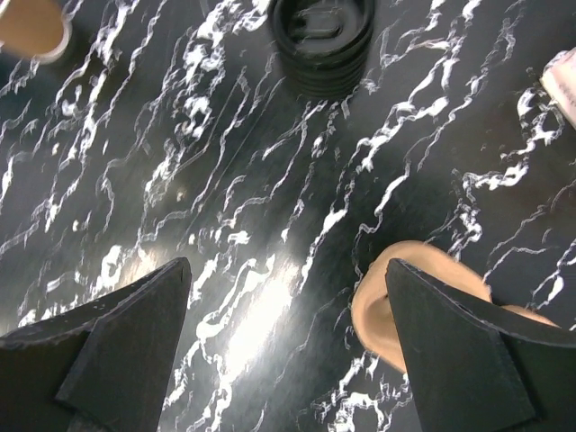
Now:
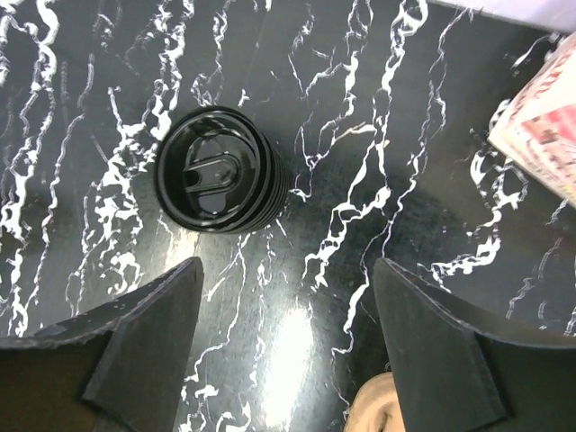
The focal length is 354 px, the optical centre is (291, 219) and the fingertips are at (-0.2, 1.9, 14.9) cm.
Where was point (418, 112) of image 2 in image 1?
[488, 42]
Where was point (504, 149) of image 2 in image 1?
[552, 91]
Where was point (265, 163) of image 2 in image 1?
[366, 30]
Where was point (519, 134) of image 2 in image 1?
[573, 70]
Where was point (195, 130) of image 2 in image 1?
out of view
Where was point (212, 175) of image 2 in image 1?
[317, 25]
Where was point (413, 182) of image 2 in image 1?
[468, 100]
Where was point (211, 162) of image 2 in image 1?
[323, 11]
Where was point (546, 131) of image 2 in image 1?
out of view
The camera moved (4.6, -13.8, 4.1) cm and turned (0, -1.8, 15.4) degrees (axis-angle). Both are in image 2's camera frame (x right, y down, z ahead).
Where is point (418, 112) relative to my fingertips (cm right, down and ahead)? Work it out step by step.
Match in image 1: (488, 42)
Lens distortion: small
Without the rotation = (488, 42) rotated by (0, 1.8, -15.4) degrees = (447, -9)
Shift in y = -9 - 112 = -121 px
Pixels from centre = -9 - 219 = -228 px
Depth = (focal length · move down - pixels from centre · move ahead) / shift = (354 · (-13.8) - (-228) · 4.1) / (-121) = (-4885.2 - (-934.8)) / (-121) = -3950.4 / (-121) = 32.6 cm
Right of the camera = (x - centre x) · depth / focal length = (418 - 291) · 32.6 / 354 = 11.7 cm
Down from the camera = (y - centre y) · depth / focal length = (112 - 219) · 32.6 / 354 = -9.9 cm
From the fingertips = (right, down, depth) - fingertips = (11.7, -9.9, 32.6) - (-0.2, 1.9, 14.9) = (11.9, -11.8, 17.7) cm
Between the fingers? no
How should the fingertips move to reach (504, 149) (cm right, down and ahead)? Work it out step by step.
Match in image 1: (552, 91)
Lens distortion: small
Without the rotation = (552, 91) rotated by (0, 1.8, -15.4) degrees = (525, 20)
Shift in y = 20 - 149 = -129 px
Pixels from centre = 20 - 219 = -199 px
Depth = (focal length · move down - pixels from centre · move ahead) / shift = (354 · (-13.8) - (-199) · 4.1) / (-129) = (-4885.2 - (-815.9)) / (-129) = -4069.3 / (-129) = 31.5 cm
Right of the camera ≈ 19.2 cm
Down from the camera ≈ -6.3 cm
From the fingertips = (right, down, depth) - fingertips = (19.2, -6.3, 31.5) - (-0.2, 1.9, 14.9) = (19.4, -8.2, 16.6) cm
Between the fingers? no
